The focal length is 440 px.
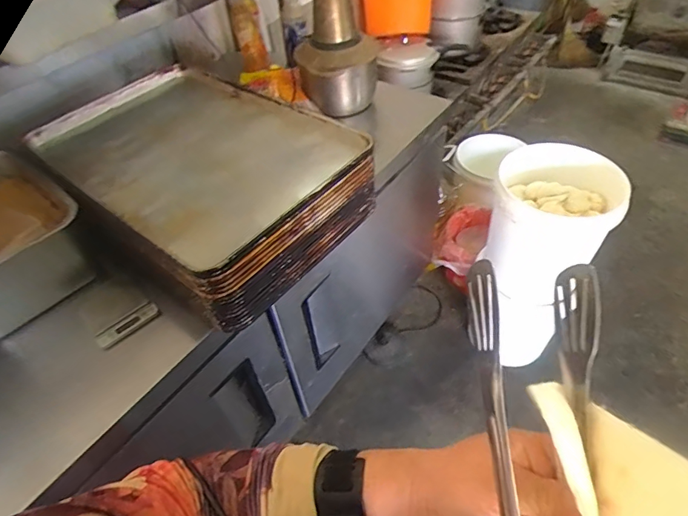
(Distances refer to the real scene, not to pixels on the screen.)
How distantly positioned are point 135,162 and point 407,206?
2.227 feet

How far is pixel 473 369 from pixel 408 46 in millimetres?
1366

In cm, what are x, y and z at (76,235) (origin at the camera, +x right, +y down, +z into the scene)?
(-43.7, -3.6, 72.4)

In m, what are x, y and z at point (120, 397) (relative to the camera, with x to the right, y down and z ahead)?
(-0.434, 0.271, 0.862)

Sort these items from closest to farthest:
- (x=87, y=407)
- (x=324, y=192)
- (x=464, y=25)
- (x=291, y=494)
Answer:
1. (x=291, y=494)
2. (x=324, y=192)
3. (x=87, y=407)
4. (x=464, y=25)

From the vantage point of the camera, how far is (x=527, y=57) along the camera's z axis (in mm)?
2454

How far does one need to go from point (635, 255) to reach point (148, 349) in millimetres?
1949

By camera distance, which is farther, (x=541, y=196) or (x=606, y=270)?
(x=606, y=270)

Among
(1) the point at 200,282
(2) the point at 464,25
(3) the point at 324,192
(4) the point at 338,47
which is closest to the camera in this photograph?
(1) the point at 200,282

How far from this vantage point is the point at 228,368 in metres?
0.832

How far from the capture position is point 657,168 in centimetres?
221.2

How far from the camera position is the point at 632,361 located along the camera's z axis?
150.8 cm

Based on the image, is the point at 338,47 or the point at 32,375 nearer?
the point at 32,375

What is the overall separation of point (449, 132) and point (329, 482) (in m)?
1.940

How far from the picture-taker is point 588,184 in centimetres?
116.5

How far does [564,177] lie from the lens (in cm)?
117.4

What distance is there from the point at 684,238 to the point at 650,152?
0.549 meters

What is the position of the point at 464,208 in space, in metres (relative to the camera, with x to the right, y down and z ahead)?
(0.456, -0.190, 1.683)

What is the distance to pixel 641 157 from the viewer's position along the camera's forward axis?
7.421 feet

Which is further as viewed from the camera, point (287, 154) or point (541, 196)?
point (541, 196)

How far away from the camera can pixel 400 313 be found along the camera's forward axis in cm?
174.5

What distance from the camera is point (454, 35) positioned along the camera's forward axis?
6.874ft

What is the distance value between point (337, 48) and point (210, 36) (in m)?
0.501
